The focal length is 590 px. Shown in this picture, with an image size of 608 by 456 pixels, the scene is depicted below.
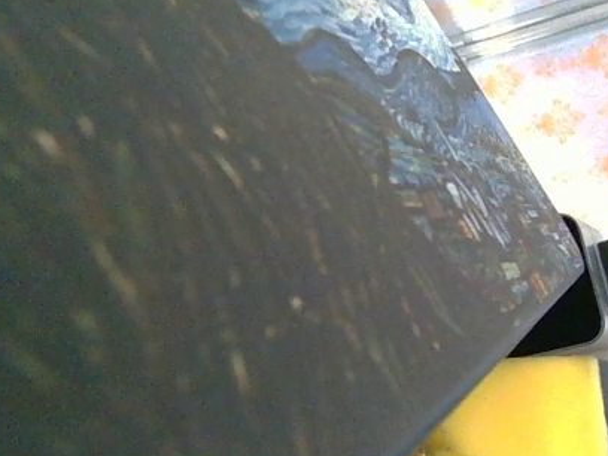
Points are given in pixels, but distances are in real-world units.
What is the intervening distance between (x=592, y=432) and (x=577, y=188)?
25.52 inches

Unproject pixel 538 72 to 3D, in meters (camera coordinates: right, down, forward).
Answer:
(0.296, -0.195, 0.741)

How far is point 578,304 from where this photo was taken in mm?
173

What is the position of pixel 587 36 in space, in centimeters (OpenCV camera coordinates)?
(34.9, -23.4, 72.1)

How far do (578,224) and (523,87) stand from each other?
0.625 m

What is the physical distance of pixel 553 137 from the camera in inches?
27.93

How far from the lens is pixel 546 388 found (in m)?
0.100

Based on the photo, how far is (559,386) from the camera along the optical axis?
0.330 feet

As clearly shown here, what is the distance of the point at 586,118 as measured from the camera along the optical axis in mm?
696

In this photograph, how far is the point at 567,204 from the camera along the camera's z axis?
679 millimetres

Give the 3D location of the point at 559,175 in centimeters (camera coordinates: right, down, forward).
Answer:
(30.7, -6.3, 69.4)

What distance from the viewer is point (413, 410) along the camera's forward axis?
6.2 cm

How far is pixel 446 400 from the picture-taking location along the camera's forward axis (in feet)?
0.218

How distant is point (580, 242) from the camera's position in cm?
17.8
